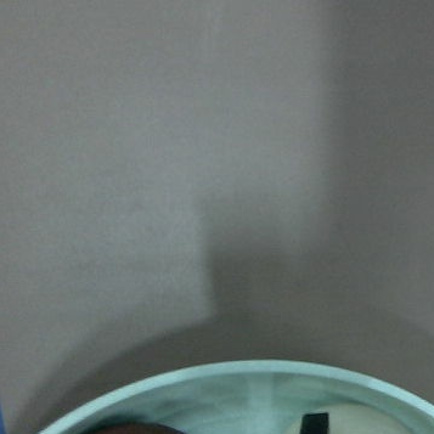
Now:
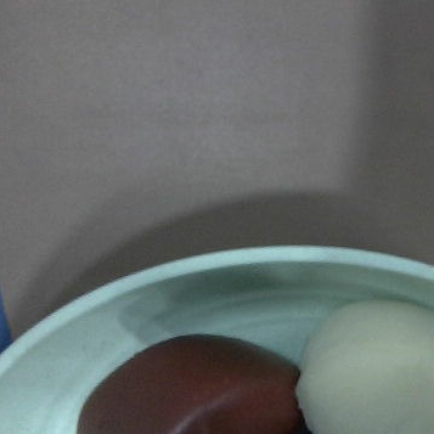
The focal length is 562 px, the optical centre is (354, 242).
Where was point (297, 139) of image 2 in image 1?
[240, 276]
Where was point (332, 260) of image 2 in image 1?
[270, 369]
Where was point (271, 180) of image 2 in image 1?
[221, 308]
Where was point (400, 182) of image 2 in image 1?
[322, 303]
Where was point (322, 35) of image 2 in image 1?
[255, 201]
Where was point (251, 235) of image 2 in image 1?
[207, 351]
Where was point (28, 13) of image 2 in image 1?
[34, 198]
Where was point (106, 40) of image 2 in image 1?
[92, 214]
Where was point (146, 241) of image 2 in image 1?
[122, 362]
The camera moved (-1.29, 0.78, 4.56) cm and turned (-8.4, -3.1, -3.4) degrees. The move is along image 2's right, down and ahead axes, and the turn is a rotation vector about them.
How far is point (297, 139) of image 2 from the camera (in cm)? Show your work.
In image 1: (240, 276)
Lens distortion: small
Corrected for the turn = (240, 276) rotated by (8.4, 3.1, 3.4) degrees = (272, 188)
Disparity in y = 188 − 139 = 49 px
Pixels from centre = 188 − 242 = -54 px
Depth = (focal length × move down − pixels from centre × move ahead) / disparity = (562 × 0.78 − (-54) × 4.56) / 49 = (438.36 − (-246.24)) / 49 = 684.6 / 49 = 14.0 cm
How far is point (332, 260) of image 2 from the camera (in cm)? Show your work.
In image 1: (270, 369)
Lens distortion: small
Corrected for the turn = (270, 369) rotated by (8.4, 3.1, 3.4) degrees = (298, 280)
Disparity in x = 298 − 332 = -34 px
Pixels from centre = 298 − 354 = -56 px
Depth = (focal length × move right − pixels from centre × move ahead) / disparity = (562 × (-1.29) − (-56) × 4.56) / (-34) = (-724.98 − (-255.36)) / (-34) = -469.62 / (-34) = 13.8 cm
